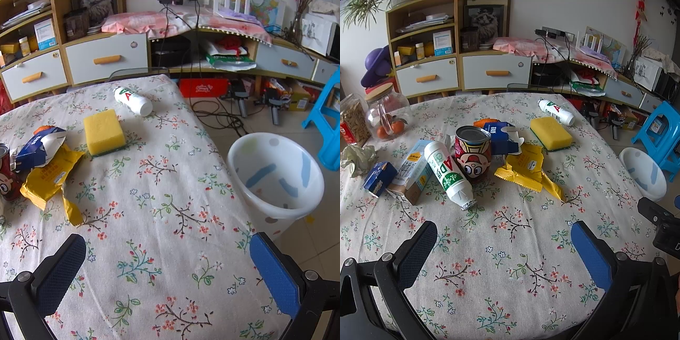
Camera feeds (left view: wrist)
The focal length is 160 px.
Which is closer to the camera if you compare the surface at 96,247 and the white bin near 276,180? Answer: The nearer one is the surface at 96,247.
Which is closer to the camera if you compare the surface at 238,113 and the surface at 106,217? Answer: The nearer one is the surface at 106,217.
Which is closer to the camera if you compare the surface at 209,106 and the surface at 173,268? Answer: The nearer one is the surface at 173,268.
